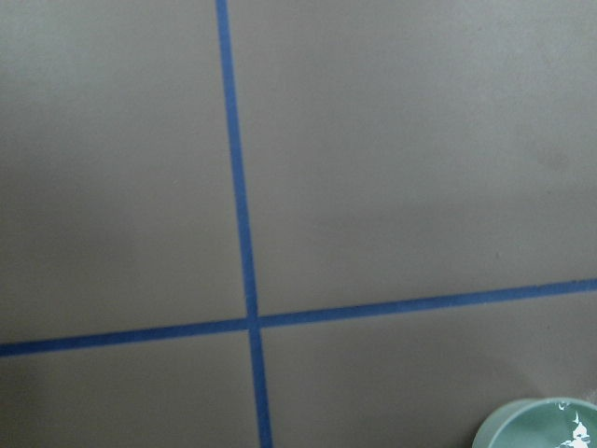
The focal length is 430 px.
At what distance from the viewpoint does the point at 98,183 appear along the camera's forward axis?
36.3 centimetres

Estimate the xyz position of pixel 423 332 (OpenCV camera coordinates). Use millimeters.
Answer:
(105, 89, 364)

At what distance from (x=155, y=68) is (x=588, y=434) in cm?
47.5

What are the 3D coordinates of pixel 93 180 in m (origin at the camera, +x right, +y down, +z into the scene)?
(-0.172, -0.038, 0.363)

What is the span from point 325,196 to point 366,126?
7.1 cm

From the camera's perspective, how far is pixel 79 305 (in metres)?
0.356

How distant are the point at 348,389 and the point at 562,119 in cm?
29.9

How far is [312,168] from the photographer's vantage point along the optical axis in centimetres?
37.1

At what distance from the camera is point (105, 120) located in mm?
367

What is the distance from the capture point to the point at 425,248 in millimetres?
370

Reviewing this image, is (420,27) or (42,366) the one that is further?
(420,27)

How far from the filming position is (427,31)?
0.383 meters

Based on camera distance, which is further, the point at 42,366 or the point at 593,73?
the point at 593,73

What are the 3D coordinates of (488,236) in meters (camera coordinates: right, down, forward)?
(0.162, 0.009, 0.372)

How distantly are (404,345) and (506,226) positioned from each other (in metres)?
0.135

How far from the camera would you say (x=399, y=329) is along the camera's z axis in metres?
0.364

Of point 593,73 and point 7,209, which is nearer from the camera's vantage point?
point 7,209

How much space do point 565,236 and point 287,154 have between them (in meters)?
0.251

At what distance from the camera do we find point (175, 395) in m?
0.353

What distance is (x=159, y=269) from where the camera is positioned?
1.181 feet

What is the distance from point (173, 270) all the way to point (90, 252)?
0.227 ft
